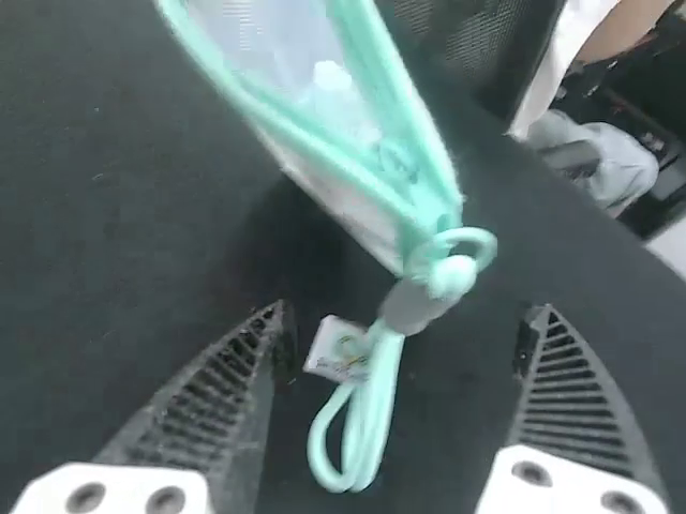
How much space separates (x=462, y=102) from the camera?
41.9 centimetres

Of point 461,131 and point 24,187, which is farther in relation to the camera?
point 461,131

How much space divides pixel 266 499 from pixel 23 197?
18.9cm

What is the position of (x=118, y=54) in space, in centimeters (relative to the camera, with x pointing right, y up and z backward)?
(-15.5, 13.5, -32.2)

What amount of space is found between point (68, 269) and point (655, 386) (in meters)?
0.344

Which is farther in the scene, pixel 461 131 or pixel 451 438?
pixel 461 131

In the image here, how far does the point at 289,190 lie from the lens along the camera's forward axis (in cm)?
30.4

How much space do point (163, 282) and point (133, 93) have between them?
0.456 ft

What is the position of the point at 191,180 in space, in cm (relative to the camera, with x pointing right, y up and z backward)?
(-9.4, 4.5, -28.3)

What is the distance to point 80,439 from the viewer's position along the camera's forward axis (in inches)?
7.61

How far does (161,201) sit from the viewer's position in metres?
0.268

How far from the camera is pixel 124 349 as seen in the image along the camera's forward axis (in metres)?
0.219

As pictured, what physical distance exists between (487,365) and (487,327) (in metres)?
0.026

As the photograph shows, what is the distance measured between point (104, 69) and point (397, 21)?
27.3 cm

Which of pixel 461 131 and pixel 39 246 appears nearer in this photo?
pixel 39 246

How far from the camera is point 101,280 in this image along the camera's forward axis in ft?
0.763

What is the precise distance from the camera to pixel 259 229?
0.279 m

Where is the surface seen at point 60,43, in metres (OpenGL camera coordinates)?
(-0.187, 0.138, -0.310)

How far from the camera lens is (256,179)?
30.0 centimetres

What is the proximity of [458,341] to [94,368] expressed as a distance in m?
0.187

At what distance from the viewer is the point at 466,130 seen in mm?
398
